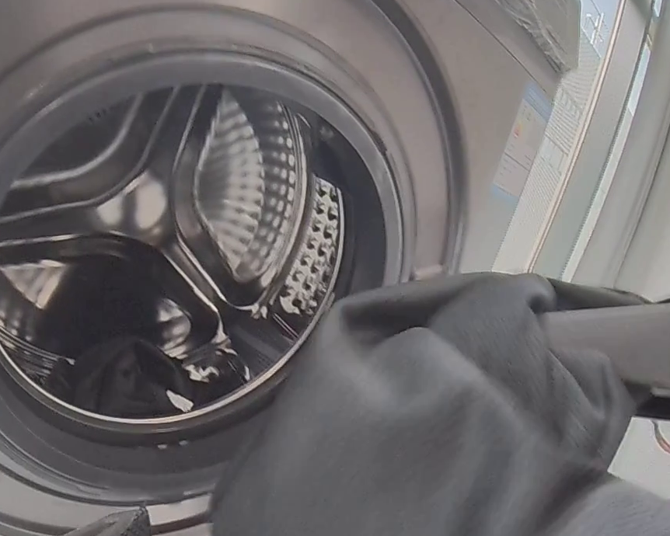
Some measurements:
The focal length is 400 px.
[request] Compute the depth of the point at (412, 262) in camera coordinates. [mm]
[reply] The point at (412, 262) sits about 345 millimeters away.
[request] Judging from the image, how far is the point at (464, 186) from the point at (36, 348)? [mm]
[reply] It's about 532 millimeters.
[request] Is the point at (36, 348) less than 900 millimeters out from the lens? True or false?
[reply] true
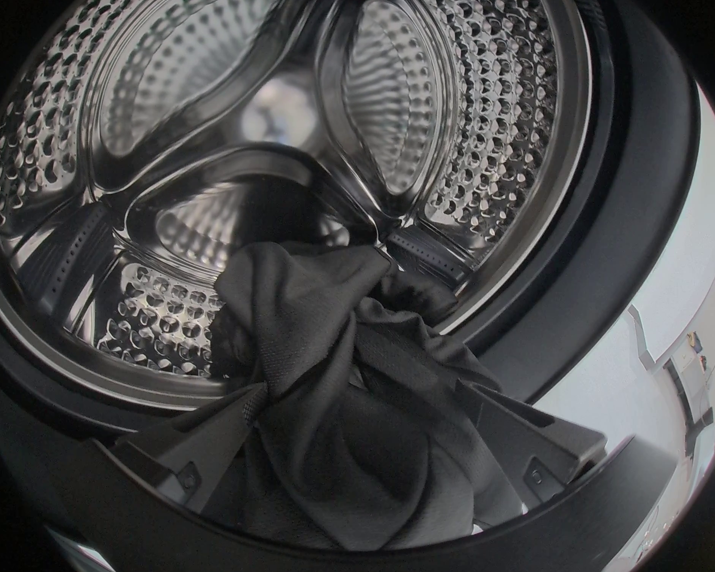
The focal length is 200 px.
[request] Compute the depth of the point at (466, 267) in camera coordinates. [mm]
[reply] The point at (466, 267) sits about 214 millimeters away.
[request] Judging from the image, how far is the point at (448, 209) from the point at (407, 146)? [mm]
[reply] It's about 117 millimeters.
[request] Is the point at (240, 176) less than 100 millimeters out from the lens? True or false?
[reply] false
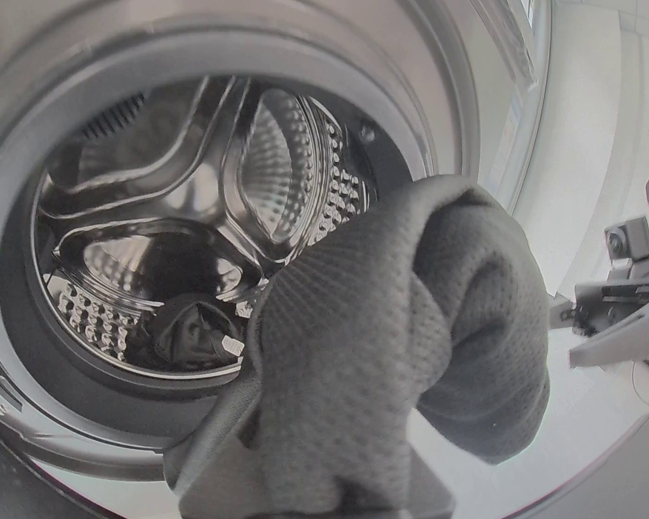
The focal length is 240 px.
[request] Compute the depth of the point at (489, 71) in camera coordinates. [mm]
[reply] The point at (489, 71) sits about 141 millimeters away.
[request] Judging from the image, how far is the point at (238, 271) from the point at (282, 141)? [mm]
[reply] It's about 263 millimeters.
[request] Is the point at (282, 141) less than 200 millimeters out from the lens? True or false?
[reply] false
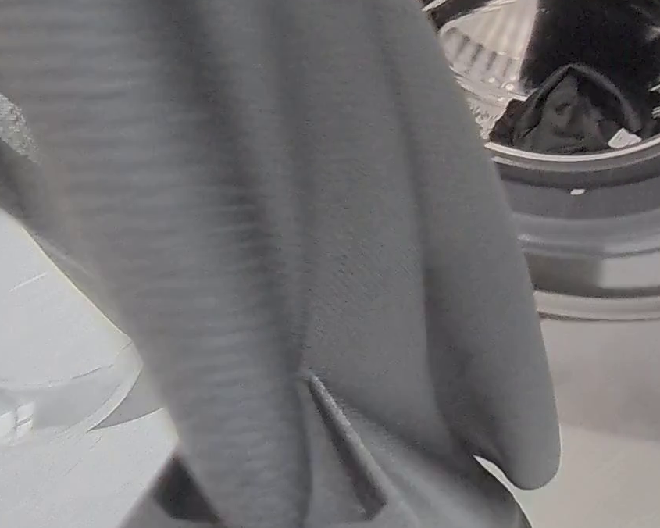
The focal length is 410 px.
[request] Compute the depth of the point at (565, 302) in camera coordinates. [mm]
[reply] The point at (565, 302) sits about 302 millimeters away.
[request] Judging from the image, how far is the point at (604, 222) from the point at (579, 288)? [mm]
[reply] It's about 66 millimeters.
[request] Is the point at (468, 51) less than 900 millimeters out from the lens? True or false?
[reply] true
